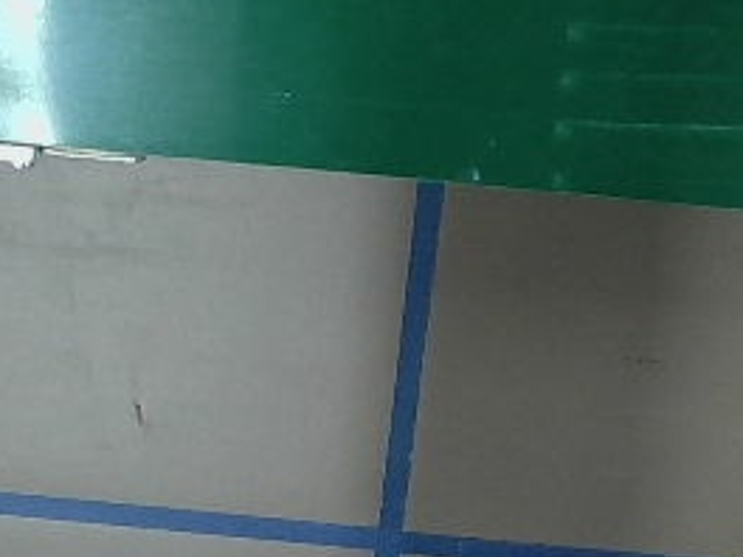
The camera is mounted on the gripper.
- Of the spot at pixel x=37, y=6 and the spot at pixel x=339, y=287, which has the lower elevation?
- The spot at pixel x=339, y=287.
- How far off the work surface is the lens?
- Around 18.4 inches.
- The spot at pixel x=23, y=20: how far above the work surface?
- Around 2.8 inches.
